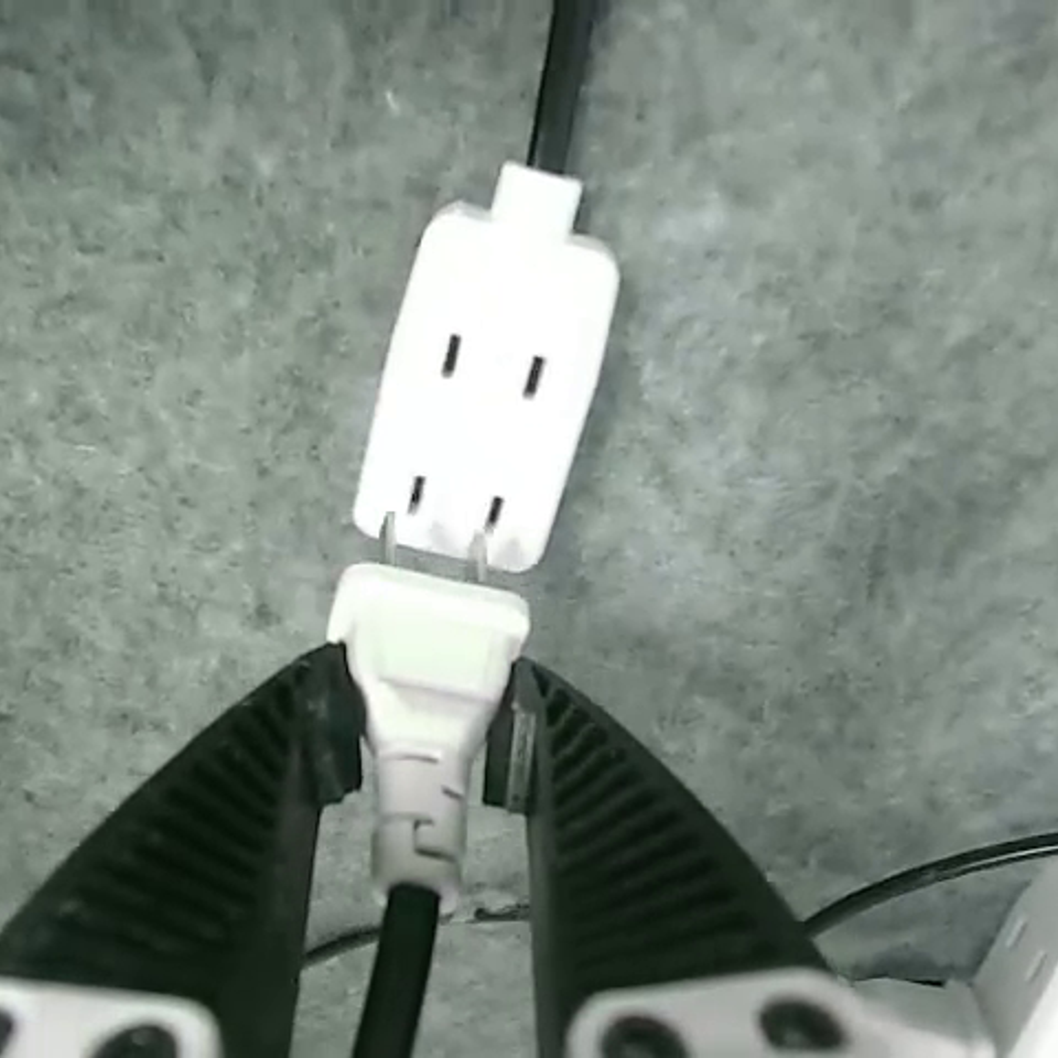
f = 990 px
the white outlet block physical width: 2.9 centimeters
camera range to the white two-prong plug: 12.8 centimeters
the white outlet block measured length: 5.4 centimeters
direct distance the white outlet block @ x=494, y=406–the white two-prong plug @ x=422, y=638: 3.4 centimeters
